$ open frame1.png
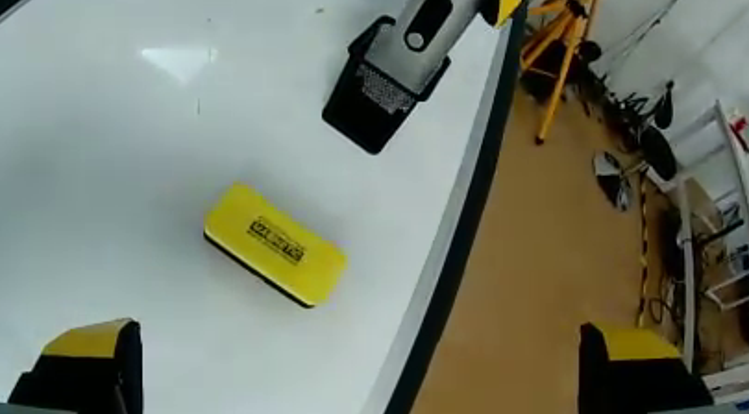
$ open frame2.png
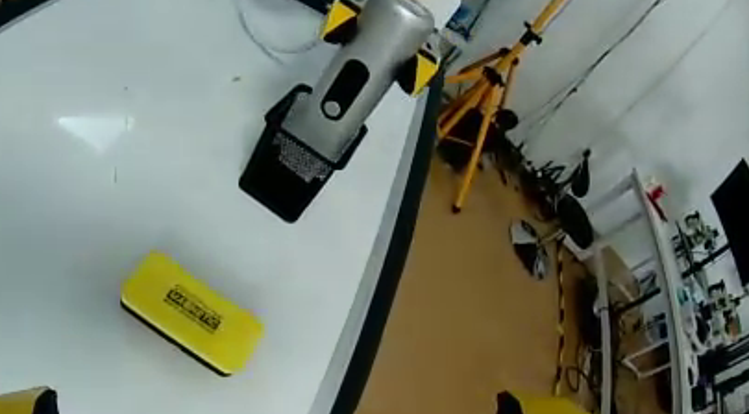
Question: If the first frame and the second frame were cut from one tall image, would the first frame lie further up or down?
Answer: down

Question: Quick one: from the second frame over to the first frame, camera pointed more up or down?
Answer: down

